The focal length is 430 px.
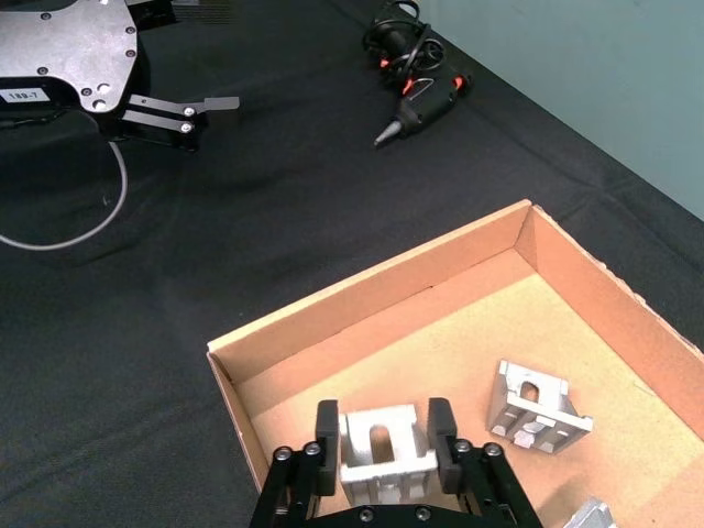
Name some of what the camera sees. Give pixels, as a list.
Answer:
- angle iron [380,449]

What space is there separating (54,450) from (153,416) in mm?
49

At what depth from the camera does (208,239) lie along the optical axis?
30.0 cm

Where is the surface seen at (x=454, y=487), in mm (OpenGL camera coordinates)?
(33, -70, -135)

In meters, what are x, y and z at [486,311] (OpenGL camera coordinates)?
(0.083, -0.028, -0.264)

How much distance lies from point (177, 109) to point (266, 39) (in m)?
0.287

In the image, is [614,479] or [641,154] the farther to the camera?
[641,154]

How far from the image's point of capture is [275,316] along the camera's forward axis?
21.8 cm

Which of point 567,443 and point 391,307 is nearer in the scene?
point 567,443

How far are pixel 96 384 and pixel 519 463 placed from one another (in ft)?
0.749

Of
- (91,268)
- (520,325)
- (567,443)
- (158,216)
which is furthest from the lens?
(158,216)

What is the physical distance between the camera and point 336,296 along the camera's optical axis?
0.229m

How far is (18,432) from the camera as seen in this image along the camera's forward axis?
0.223 meters

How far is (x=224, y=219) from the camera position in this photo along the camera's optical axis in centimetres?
31.1

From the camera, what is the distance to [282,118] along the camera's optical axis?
382mm

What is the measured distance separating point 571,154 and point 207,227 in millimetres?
289

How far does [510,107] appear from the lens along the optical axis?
387mm

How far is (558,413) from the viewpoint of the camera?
18.1 cm
